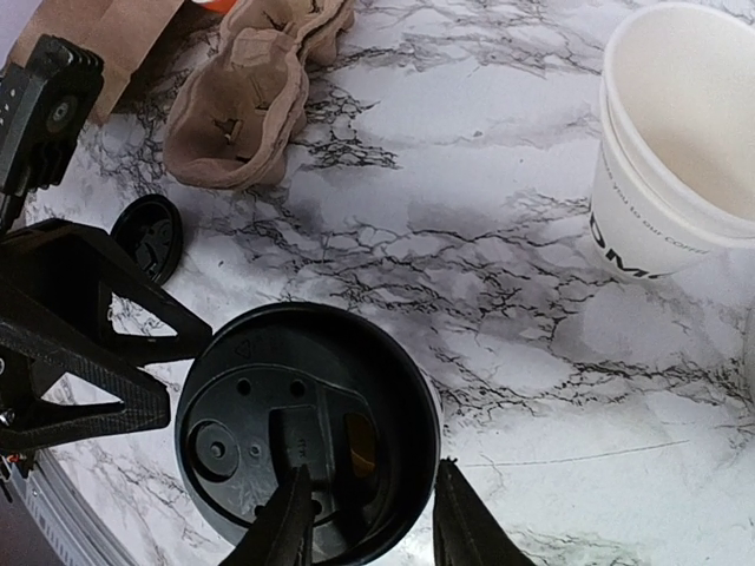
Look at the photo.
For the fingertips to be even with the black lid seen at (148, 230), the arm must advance 24.5 centimeters.
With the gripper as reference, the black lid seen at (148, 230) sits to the left.
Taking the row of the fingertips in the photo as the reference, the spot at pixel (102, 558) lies below it.
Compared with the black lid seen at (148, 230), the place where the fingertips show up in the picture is lower.
